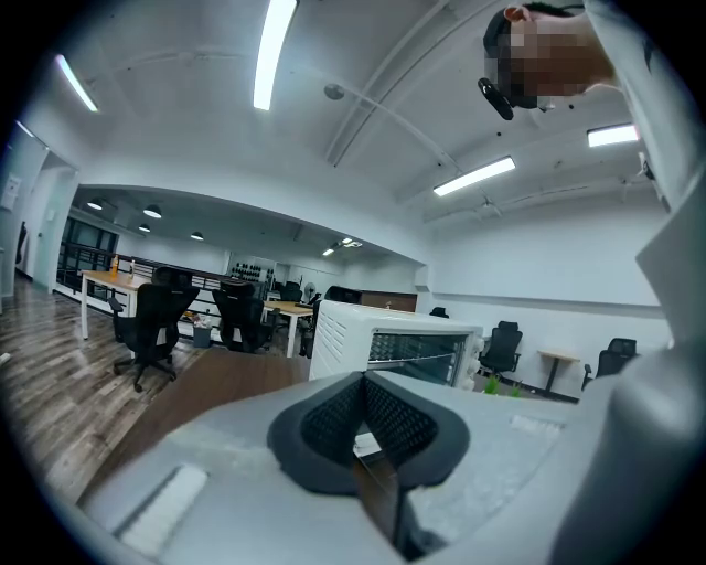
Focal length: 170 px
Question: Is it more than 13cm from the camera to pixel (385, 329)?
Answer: Yep.

